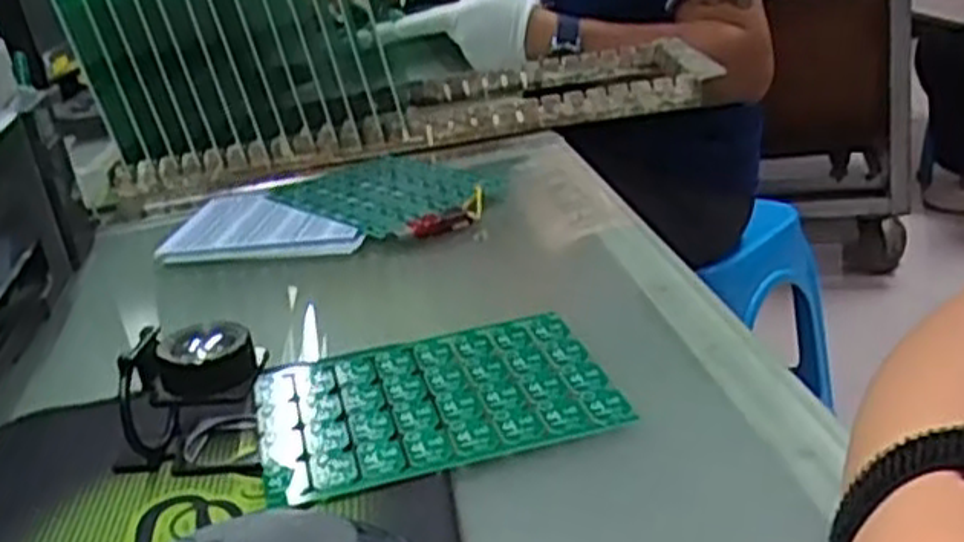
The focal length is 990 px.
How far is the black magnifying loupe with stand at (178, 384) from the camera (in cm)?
42.6
